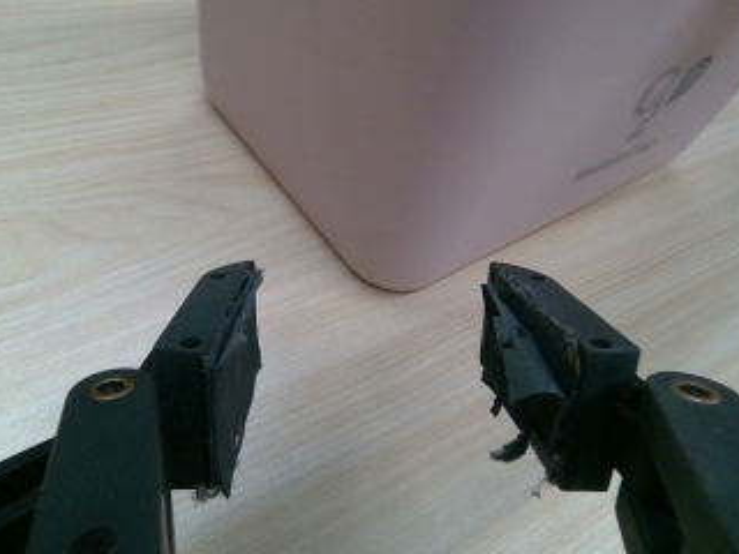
the spot at (536, 42) z-depth = 11.3 centimeters
the spot at (389, 492)–the spot at (536, 42) distance = 11.6 centimeters
the spot at (63, 109) observed depth = 20.0 centimeters
